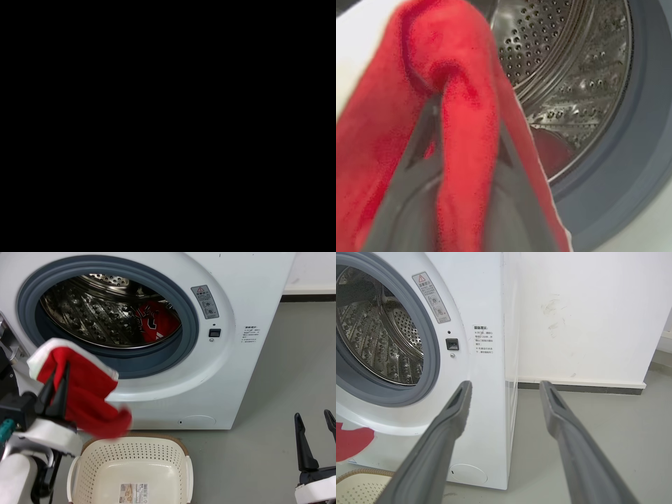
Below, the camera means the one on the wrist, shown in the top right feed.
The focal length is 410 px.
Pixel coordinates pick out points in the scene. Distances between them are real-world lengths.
The segment joining the spot at (579, 219) and the spot at (639, 127) has a length of 9.7cm.
Checking the spot at (562, 28) against the spot at (579, 219), the one with less depth is the spot at (579, 219).
In camera coordinates, the spot at (592, 193) has a depth of 39.7cm.
The camera sees the spot at (608, 154) at a depth of 39.9cm.
The spot at (493, 8) lies at a distance from the spot at (643, 116) of about 36.0cm.
